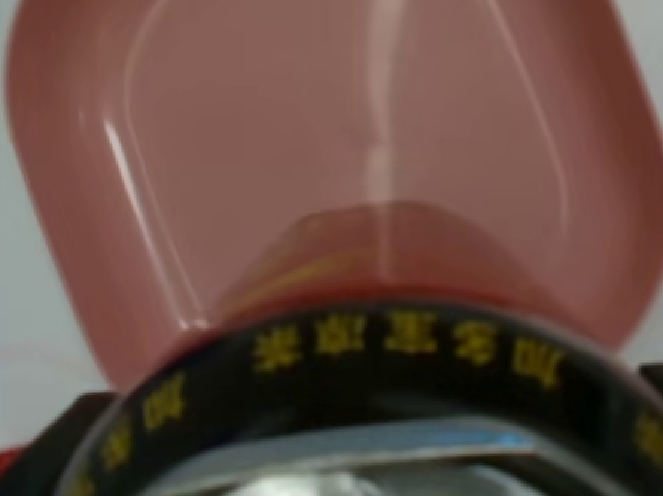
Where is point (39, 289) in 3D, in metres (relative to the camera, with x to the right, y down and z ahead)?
(-0.077, 0.011, 0.241)

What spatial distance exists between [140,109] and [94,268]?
0.142ft

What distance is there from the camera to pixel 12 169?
24.3cm

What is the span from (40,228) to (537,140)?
0.13m

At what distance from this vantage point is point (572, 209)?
0.678 feet

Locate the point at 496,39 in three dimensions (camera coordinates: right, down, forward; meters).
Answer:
(0.039, -0.049, 0.210)

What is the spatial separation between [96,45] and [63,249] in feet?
0.18

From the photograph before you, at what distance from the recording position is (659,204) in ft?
0.66

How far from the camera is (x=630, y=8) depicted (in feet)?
0.66

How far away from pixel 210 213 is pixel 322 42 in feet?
0.17

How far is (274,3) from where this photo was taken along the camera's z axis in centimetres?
22.5

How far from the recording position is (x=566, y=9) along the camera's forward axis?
20.6 cm

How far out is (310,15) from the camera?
222mm

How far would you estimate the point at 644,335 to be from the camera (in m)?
0.20

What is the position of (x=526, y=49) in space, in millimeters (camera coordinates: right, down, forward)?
(45, -46, 209)

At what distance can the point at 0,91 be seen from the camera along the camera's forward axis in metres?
0.24

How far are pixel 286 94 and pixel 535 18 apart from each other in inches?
2.46
